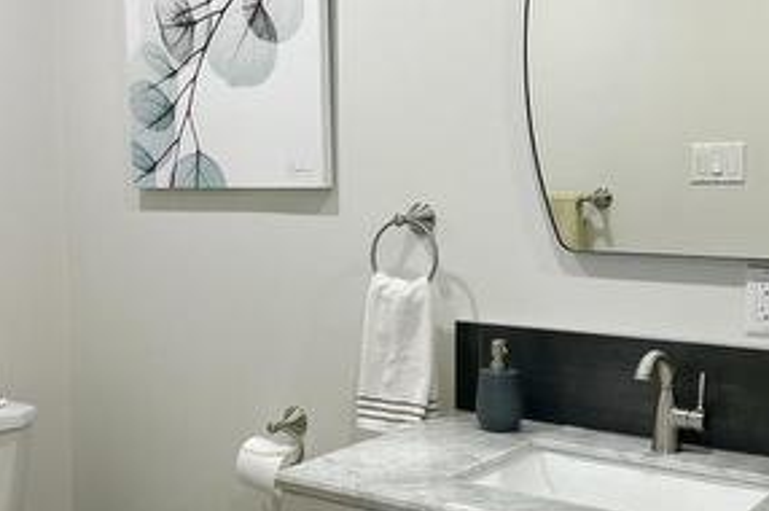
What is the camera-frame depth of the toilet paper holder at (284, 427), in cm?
252.0
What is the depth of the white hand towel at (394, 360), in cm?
229.9
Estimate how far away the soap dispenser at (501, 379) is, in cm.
213.5
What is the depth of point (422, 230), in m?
2.357
